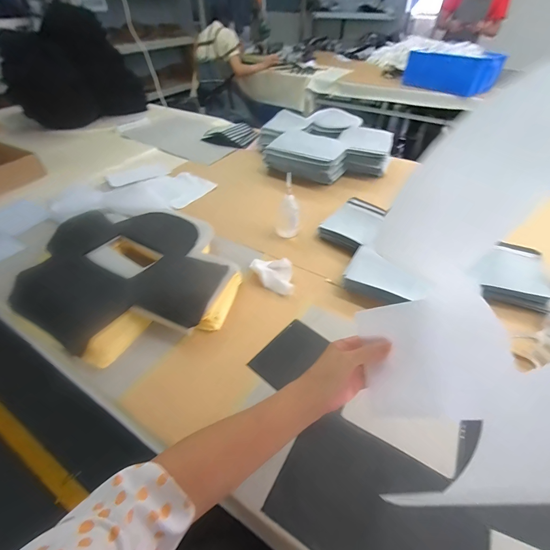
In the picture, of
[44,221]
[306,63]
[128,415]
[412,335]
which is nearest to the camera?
[412,335]

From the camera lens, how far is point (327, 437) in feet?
1.36

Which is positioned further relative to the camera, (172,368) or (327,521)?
(172,368)

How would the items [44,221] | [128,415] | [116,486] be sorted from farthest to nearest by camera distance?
[44,221] → [128,415] → [116,486]

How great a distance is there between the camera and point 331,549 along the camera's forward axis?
0.35 metres

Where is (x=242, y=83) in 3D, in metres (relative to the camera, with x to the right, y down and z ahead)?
(-0.250, -1.469, 2.168)

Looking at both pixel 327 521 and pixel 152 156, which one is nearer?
pixel 327 521

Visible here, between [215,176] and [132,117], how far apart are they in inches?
23.65

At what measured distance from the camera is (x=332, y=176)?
0.97m

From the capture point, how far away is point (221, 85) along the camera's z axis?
6.645ft

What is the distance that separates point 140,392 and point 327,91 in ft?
7.30

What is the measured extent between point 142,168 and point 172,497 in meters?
1.01

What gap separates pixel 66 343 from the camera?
1.799ft

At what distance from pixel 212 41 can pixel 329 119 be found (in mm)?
1566

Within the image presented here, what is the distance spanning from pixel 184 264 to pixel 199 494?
427mm

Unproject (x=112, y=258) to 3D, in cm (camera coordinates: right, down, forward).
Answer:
(-39.1, -4.0, 68.3)

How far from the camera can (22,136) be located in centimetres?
119.5

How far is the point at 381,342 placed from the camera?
373mm

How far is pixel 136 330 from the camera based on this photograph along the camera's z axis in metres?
0.56

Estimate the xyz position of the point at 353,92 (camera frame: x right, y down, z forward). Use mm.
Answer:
(552, -1294, 2004)

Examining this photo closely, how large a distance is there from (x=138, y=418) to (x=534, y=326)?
1.811 feet

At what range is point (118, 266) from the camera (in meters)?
0.69
